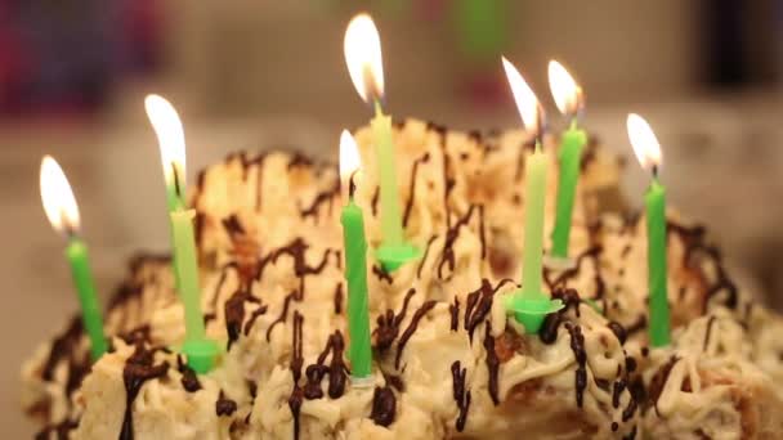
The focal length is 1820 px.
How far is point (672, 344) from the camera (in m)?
0.50
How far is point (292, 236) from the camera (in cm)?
52.1
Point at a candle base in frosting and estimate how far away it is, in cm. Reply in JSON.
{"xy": [531, 310], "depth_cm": 44.8}
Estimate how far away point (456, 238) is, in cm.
49.8
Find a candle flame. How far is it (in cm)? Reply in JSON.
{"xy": [168, 138], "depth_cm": 47.2}
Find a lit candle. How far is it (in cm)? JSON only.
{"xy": [533, 212], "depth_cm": 45.0}
